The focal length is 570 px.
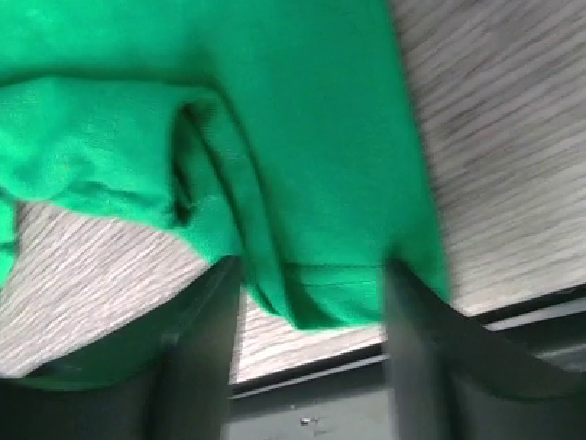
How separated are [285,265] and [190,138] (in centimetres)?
4.2

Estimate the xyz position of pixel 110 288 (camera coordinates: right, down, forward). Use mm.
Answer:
(-66, 25, 210)

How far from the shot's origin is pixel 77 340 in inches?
9.94

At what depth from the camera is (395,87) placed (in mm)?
111

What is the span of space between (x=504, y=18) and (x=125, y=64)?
0.085 metres

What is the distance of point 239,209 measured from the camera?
146 mm

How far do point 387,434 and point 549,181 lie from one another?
13.0 cm

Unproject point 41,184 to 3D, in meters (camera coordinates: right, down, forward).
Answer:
(-0.071, -0.010, 0.162)

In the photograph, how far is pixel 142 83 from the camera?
0.439ft

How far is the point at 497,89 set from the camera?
0.105 meters

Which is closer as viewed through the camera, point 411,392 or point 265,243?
point 411,392

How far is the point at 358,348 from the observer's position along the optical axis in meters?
0.181

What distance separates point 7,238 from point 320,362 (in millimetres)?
119

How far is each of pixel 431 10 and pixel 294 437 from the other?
0.191 m

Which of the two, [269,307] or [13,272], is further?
[13,272]

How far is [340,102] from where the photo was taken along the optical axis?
0.387ft

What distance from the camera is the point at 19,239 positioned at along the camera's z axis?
0.209m

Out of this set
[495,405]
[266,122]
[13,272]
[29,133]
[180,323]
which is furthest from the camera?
[13,272]

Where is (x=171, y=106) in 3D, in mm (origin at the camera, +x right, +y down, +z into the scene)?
(-28, -26, 133)

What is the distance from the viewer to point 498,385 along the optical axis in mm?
68

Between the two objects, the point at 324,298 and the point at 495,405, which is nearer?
the point at 495,405

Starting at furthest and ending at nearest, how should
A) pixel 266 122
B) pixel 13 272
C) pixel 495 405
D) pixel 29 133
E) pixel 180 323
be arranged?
1. pixel 13 272
2. pixel 29 133
3. pixel 266 122
4. pixel 180 323
5. pixel 495 405
